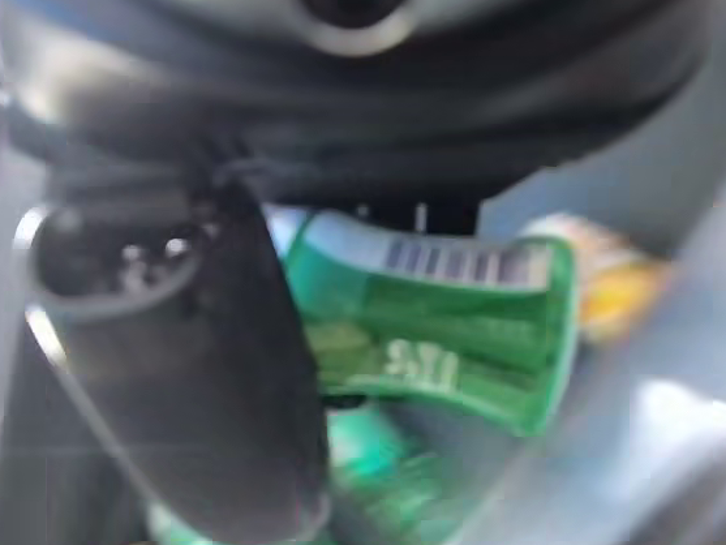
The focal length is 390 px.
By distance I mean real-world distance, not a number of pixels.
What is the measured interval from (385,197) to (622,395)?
0.083 meters

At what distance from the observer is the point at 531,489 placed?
0.085 meters

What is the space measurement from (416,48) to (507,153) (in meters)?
0.020

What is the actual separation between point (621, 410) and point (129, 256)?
0.114m

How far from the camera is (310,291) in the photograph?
0.257ft

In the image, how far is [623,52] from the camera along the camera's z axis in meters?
0.048

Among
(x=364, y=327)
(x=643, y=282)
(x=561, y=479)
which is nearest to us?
(x=364, y=327)

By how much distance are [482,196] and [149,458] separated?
7.4cm

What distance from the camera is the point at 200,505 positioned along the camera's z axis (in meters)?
0.070

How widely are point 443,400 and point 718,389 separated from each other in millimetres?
61

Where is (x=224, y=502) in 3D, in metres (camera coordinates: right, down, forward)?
(-0.025, 0.041, 0.069)

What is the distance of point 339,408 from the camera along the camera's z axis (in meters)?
0.088

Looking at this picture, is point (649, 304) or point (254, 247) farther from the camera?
point (649, 304)

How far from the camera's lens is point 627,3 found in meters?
0.043

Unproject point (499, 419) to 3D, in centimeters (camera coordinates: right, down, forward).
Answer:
(2.9, 3.2, 8.2)

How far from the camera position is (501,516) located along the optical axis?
0.087 metres

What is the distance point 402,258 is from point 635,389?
7.1 centimetres

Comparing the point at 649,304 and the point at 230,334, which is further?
the point at 649,304

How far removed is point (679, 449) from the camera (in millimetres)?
85

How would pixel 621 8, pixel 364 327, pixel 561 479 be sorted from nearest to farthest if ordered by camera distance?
pixel 621 8, pixel 364 327, pixel 561 479

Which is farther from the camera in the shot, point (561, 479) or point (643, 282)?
point (643, 282)

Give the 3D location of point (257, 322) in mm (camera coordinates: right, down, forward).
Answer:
(-16, 8, 61)

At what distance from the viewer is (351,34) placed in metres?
0.044
